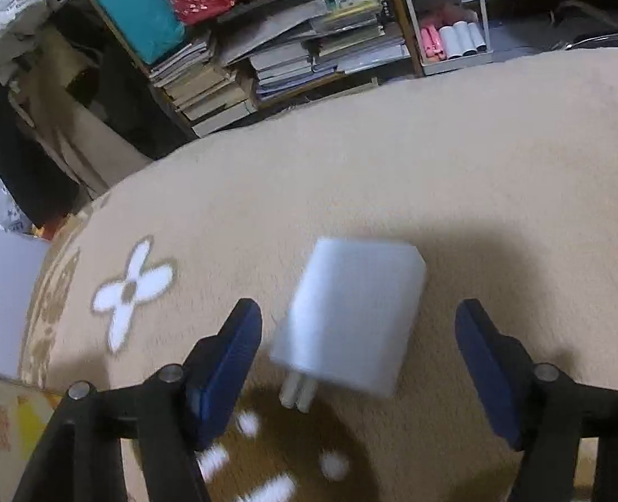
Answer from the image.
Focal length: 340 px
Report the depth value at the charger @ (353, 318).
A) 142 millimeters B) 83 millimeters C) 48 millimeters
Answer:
A
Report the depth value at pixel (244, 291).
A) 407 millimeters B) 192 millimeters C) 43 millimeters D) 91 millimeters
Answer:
B
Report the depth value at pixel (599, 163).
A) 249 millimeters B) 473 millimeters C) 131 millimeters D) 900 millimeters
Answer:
C
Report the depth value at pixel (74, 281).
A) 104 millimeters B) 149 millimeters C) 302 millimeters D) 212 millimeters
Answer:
C
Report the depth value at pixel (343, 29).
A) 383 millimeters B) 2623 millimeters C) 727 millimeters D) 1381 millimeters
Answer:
C
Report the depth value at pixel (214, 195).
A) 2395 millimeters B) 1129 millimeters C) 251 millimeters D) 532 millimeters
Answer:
C
